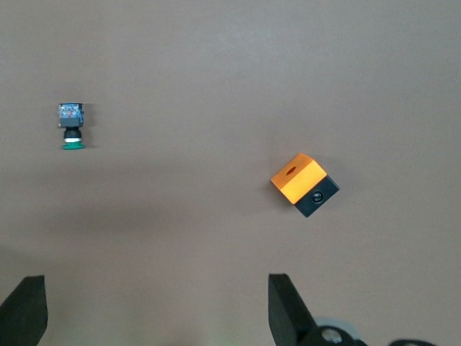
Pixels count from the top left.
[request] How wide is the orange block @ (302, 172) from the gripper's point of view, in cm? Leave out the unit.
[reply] 7.0
